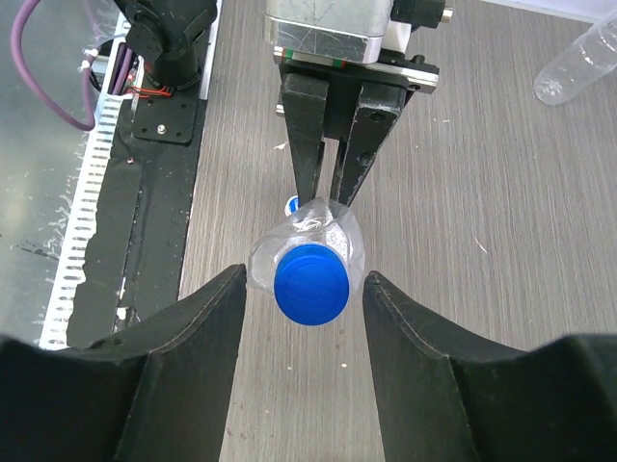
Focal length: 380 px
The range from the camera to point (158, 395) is 2.5 in.
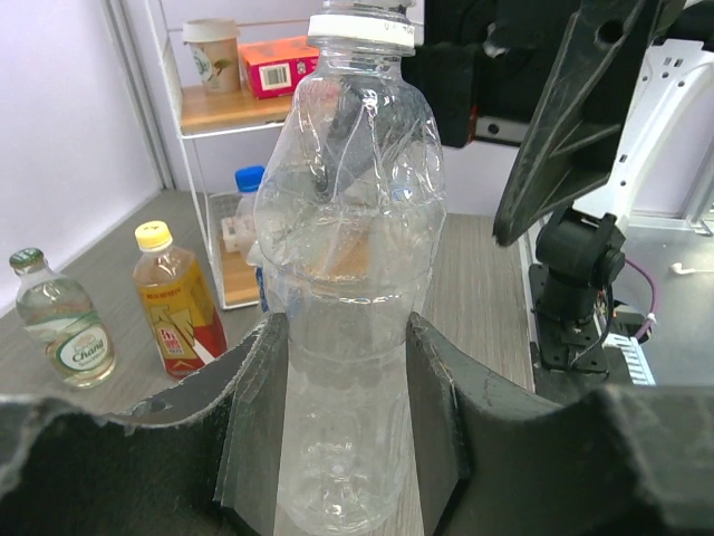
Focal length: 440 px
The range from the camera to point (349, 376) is 5.9 in.
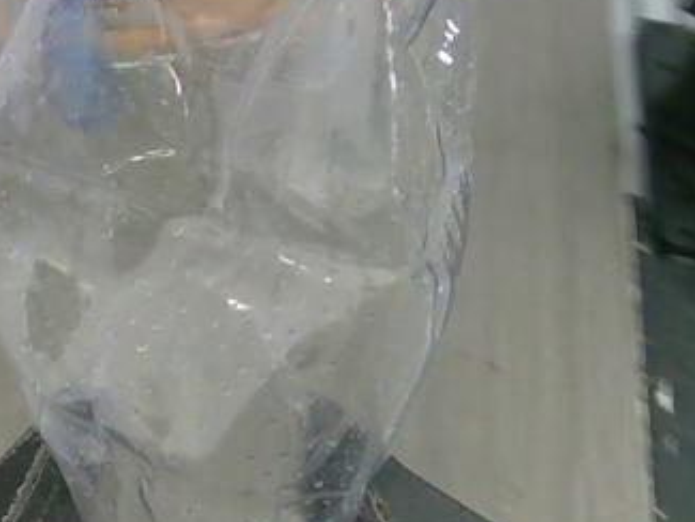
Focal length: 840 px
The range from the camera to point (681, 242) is 18.4 in.
